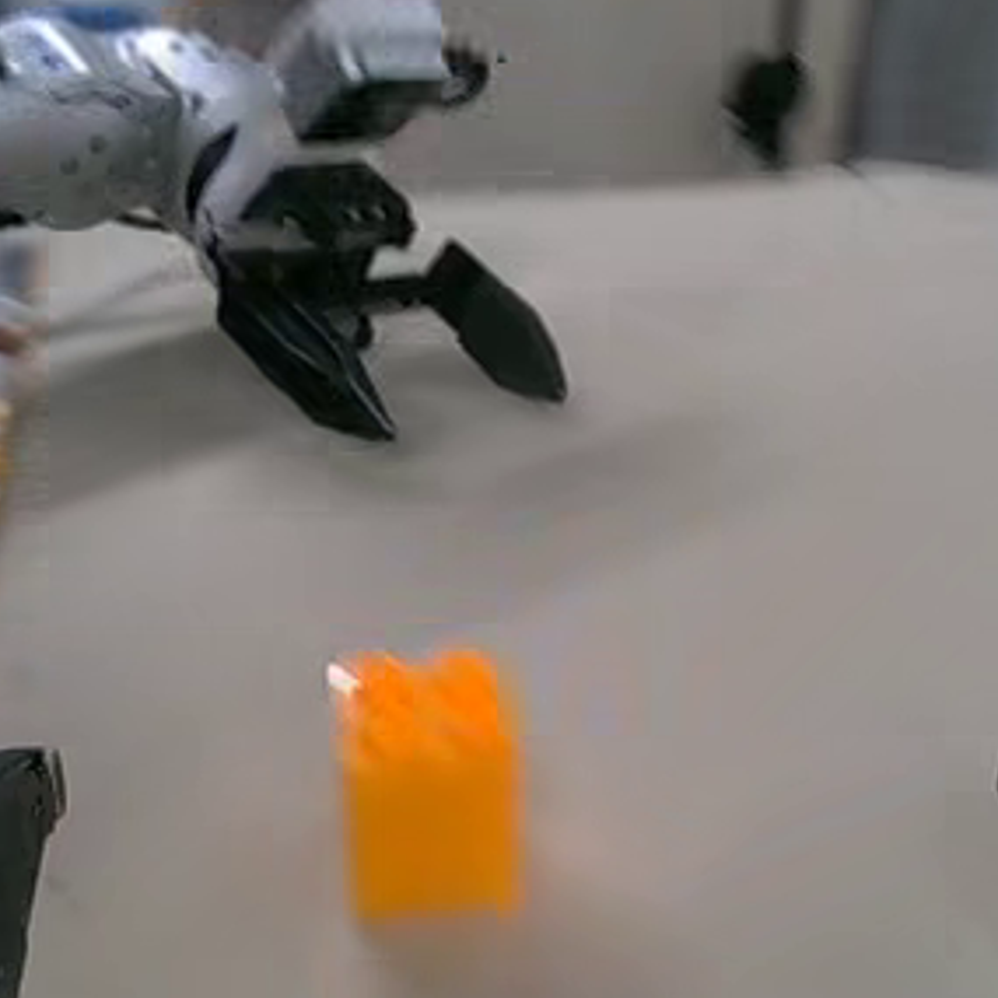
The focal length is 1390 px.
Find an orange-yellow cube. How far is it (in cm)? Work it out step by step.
Position in the image: (421, 733)
Edges: (422, 666), (440, 910)
Apparent size = sqrt((440 - 422)**2 + (910 - 666)**2) = 245 px
Physical size ~ 4.7 cm
Distance = focal length * physical size / apparent size = 1390 * 4.7 / 245 = 26.7 cm
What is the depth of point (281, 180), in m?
0.43
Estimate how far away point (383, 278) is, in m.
0.48
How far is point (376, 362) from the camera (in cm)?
49.7
